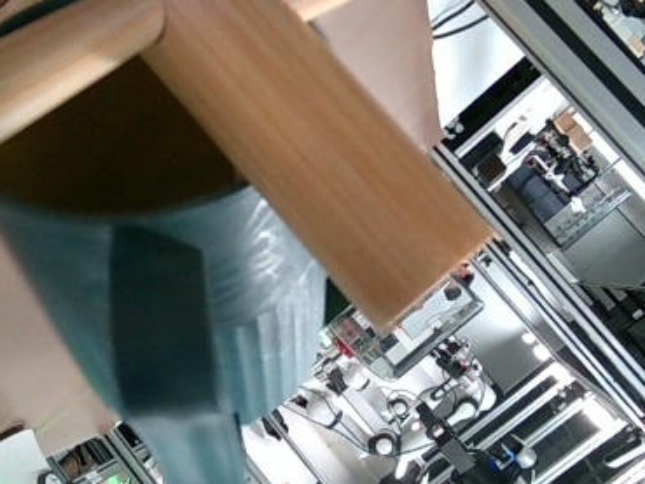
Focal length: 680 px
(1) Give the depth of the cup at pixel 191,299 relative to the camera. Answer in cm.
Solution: ~12.3 centimeters.
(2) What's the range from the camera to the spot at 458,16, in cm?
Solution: ~103.7 centimeters.
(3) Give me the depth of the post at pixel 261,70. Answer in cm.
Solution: ~10.5 centimeters.
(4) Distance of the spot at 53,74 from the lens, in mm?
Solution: ~93 millimeters.
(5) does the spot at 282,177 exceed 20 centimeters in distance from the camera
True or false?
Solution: False.
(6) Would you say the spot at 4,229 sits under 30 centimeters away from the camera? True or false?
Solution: True.
